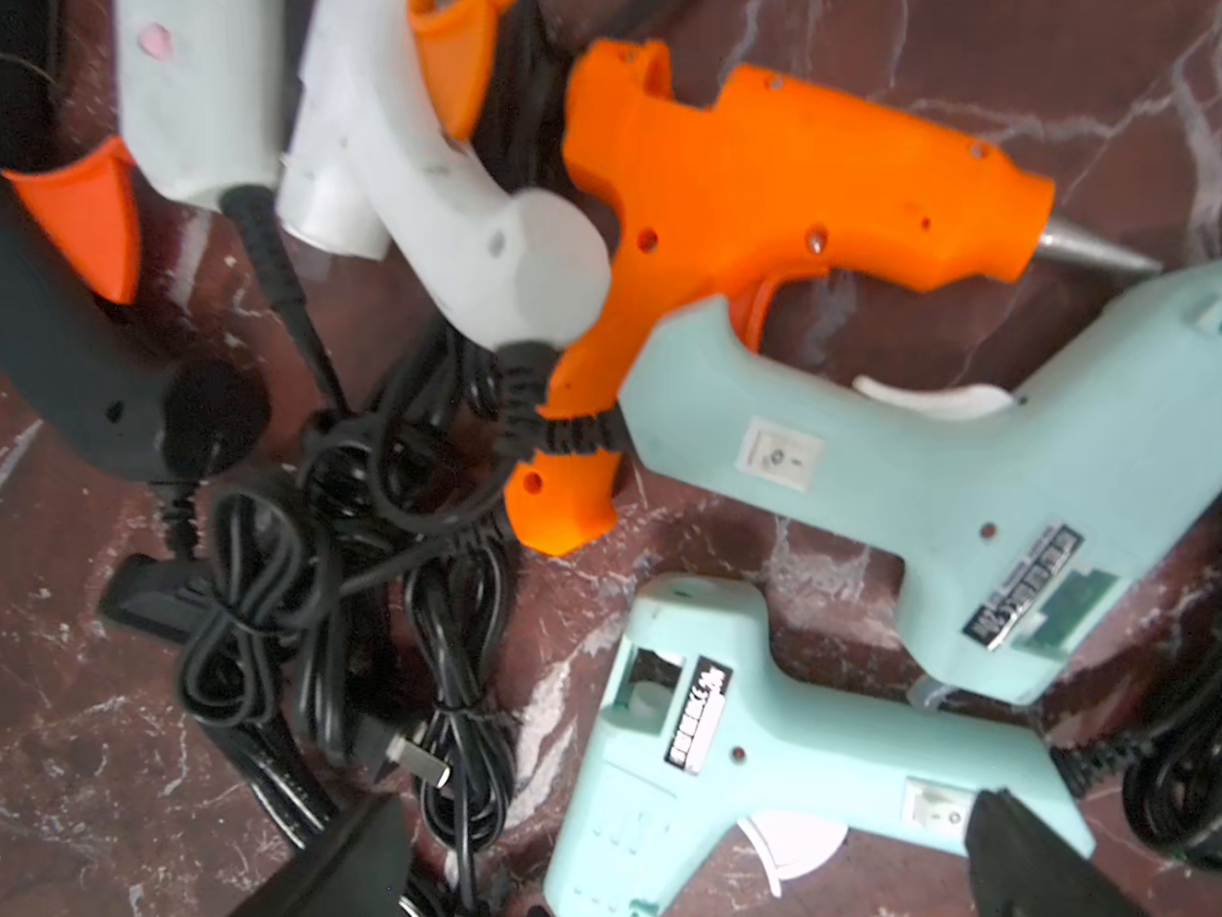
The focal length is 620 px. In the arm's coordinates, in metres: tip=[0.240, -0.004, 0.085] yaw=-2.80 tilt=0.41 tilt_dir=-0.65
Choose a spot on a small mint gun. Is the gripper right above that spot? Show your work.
Small mint gun: at (769, 770)
Going straight down, the gripper lands at: (738, 668)
Gap right in the image ≈ 0.009 m
Gap up in the image ≈ -0.023 m
Image right, in the arm's axes = (cos(yaw), sin(yaw)) = (cos(-2.80), sin(-2.80)) = (-0.942, -0.335)
Image up, in the arm's axes = (-sin(yaw), cos(yaw)) = (0.335, -0.942)
Move = gap right × image right + gap up × image up = 0.009 × (-0.942, -0.335) + (-0.023) × (0.335, -0.942) = (-0.016, 0.019) m
New position = tip + move = (0.240, -0.004) + (-0.016, 0.019) = (0.224, 0.015) m
Length of the move = √((-0.016)² + 0.019²) = 0.025 m
Lined up (within 0.02 m)? 0.025 ≥ 0.02, so no
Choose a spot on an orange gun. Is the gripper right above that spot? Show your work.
Orange gun: at (769, 177)
Going straight down, the gripper lands at: (738, 668)
Gap right in the image ≈ 0.005 m
Gap up in the image ≈ 0.103 m
Image right, in the arm's axes = (cos(yaw), sin(yaw)) = (cos(-2.80), sin(-2.80)) = (-0.942, -0.335)
Image up, in the arm's axes = (-sin(yaw), cos(yaw)) = (0.335, -0.942)
Move = gap right × image right + gap up × image up = 0.005 × (-0.942, -0.335) + 0.103 × (0.335, -0.942) = (0.030, -0.099) m
New position = tip + move = (0.240, -0.004) + (0.030, -0.099) = (0.270, -0.103) m
Length of the move = √(0.030² + (-0.099)²) = 0.103 m
Lined up (within 0.02 m)? 0.103 ≥ 0.02, so no
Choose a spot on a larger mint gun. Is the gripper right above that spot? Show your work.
Larger mint gun: at (1008, 464)
Going straight down, the gripper lands at: (738, 668)
Gap right in the image ≈ 0.055 m
Gap up in the image ≈ 0.050 m
Image right, in the arm's axes = (cos(yaw), sin(yaw)) = (cos(-2.80), sin(-2.80)) = (-0.942, -0.335)
Image up, in the arm's axes = (-sin(yaw), cos(yaw)) = (0.335, -0.942)
Move = gap right × image right + gap up × image up = 0.055 × (-0.942, -0.335) + 0.050 × (0.335, -0.942) = (-0.035, -0.066) m
New position = tip + move = (0.240, -0.004) + (-0.035, -0.066) = (0.205, -0.070) m
Length of the move = √((-0.035)² + (-0.066)²) = 0.075 m
Lined up (within 0.02 m)? 0.075 ≥ 0.02, so no
